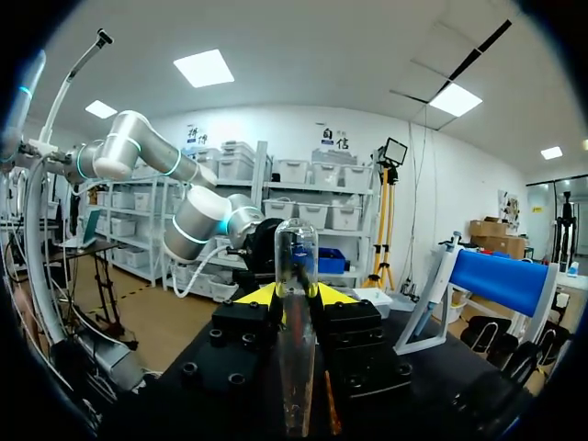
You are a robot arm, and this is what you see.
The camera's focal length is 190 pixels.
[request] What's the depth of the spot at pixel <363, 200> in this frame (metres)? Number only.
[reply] 2.162
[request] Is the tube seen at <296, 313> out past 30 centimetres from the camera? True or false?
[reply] False.
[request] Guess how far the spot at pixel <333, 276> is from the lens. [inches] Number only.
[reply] 69.6
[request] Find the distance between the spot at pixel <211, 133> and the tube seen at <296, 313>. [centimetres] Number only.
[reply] 292.9
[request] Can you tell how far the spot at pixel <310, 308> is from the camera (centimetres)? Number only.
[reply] 12.1
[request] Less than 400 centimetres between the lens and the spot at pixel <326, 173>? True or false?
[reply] True.
